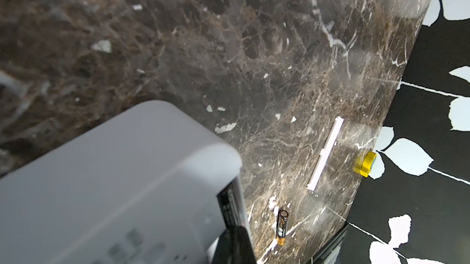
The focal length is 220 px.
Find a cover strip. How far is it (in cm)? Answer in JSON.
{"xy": [326, 156], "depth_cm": 28.7}
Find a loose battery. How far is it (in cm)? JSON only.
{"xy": [282, 228], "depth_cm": 24.0}
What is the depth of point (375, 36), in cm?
29.2
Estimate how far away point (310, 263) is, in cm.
42.3
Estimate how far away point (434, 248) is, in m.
0.518
